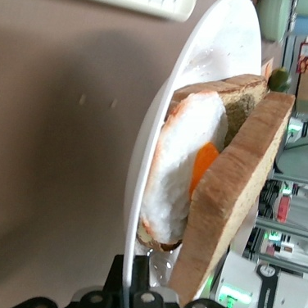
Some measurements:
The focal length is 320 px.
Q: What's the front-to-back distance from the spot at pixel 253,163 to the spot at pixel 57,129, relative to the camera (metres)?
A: 0.043
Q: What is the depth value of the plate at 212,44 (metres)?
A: 0.197
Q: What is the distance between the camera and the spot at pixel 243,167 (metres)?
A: 0.163
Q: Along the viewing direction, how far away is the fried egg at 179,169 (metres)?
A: 0.162
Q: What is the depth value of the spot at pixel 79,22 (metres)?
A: 0.208
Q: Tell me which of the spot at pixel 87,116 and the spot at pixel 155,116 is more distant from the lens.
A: spot at pixel 87,116
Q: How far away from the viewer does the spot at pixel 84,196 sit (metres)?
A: 0.244
